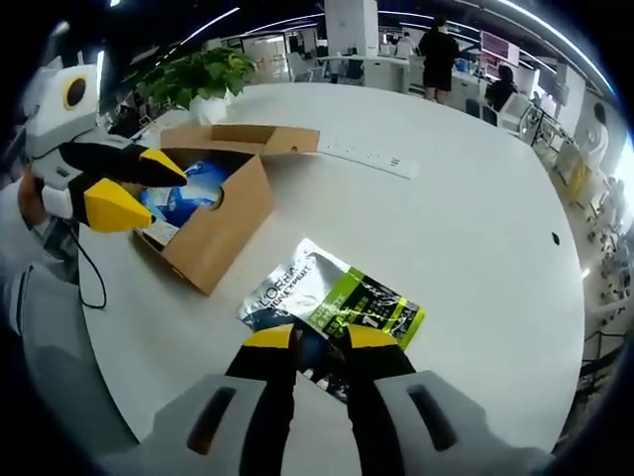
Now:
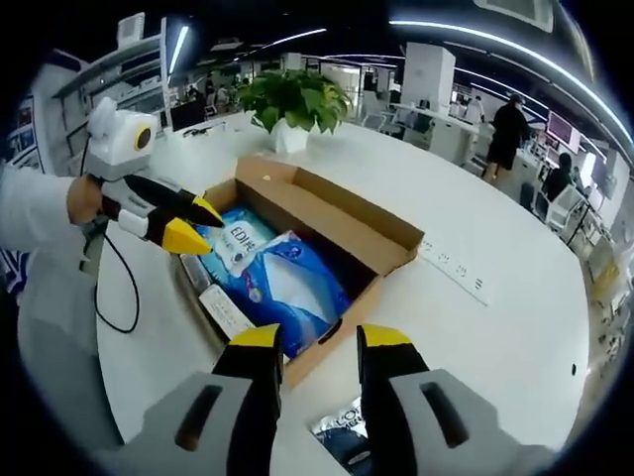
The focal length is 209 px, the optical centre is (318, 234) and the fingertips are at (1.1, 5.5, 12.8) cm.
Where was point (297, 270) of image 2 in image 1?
[199, 179]
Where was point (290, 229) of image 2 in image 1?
[201, 162]
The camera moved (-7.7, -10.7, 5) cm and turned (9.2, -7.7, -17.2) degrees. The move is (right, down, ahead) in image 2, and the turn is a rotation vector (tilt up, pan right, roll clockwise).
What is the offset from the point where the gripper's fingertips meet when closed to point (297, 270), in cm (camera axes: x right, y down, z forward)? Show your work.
Same point in image 1: (199, 179)
Lens distortion: too large to triangulate
Depth ≈ 21.1 cm
Right of the camera = (x − centre x) × depth ÷ focal length = (297 − 318) × 21.1 ÷ 209 = -2.1 cm
Down from the camera = (y − centre y) × depth ÷ focal length = (270 − 234) × 21.1 ÷ 209 = 3.6 cm
Offset = (right, down, depth) − fingertips = (-2.1, 3.6, 21.1) − (1.1, 5.5, 12.8) = (-3.2, -1.9, 8.3) cm
Between the fingers? no
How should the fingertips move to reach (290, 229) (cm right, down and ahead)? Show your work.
Same point in image 1: (201, 162)
Lens distortion: too large to triangulate
Depth ≈ 27.4 cm
Right of the camera = (x − centre x) × depth ÷ focal length = (290 − 318) × 27.4 ÷ 209 = -3.7 cm
Down from the camera = (y − centre y) × depth ÷ focal length = (229 − 234) × 27.4 ÷ 209 = -0.7 cm
Offset = (right, down, depth) − fingertips = (-3.7, -0.7, 27.4) − (1.1, 5.5, 12.8) = (-4.8, -6.2, 14.6) cm
Between the fingers? no
